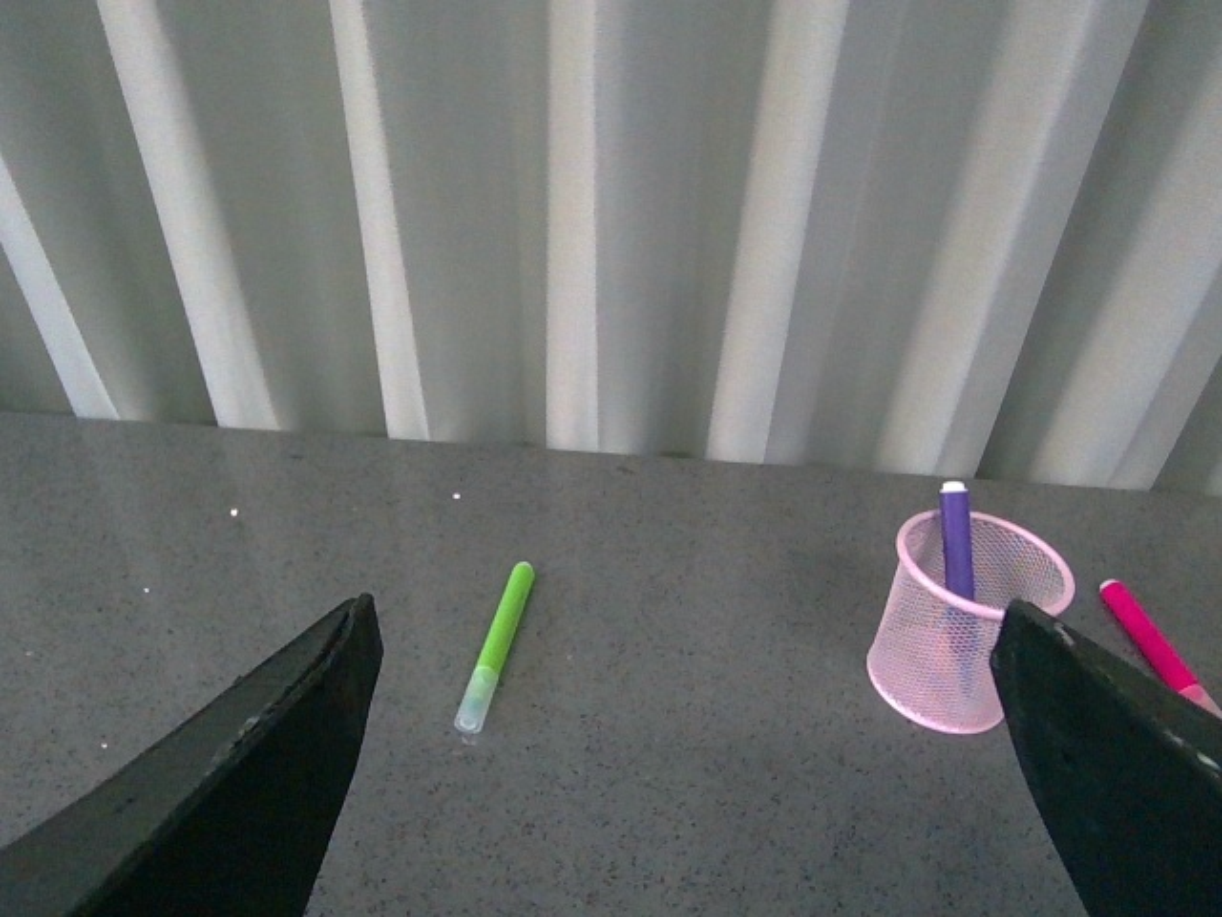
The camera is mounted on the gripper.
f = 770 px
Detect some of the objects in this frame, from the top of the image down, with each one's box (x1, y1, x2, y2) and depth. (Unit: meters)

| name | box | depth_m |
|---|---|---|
| purple marker | [939, 481, 976, 602] | 0.427 |
| pink mesh pen holder | [867, 510, 1075, 734] | 0.411 |
| green marker | [454, 562, 535, 734] | 0.419 |
| pink marker | [1100, 579, 1222, 718] | 0.485 |

